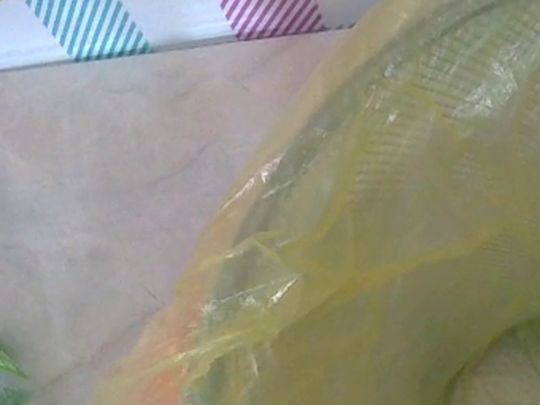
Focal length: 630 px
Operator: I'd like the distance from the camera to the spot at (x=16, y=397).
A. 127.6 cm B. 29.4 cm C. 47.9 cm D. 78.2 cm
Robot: C. 47.9 cm
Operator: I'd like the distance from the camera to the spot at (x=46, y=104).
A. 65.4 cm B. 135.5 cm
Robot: A. 65.4 cm
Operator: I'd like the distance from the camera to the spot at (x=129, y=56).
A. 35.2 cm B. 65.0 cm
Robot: B. 65.0 cm
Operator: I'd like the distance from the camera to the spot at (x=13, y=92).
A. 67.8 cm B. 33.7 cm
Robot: A. 67.8 cm
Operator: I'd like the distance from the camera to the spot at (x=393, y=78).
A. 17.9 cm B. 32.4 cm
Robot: A. 17.9 cm
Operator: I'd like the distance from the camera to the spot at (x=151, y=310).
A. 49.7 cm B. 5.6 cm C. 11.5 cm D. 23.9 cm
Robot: A. 49.7 cm
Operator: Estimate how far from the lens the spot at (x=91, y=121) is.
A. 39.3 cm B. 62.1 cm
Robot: B. 62.1 cm
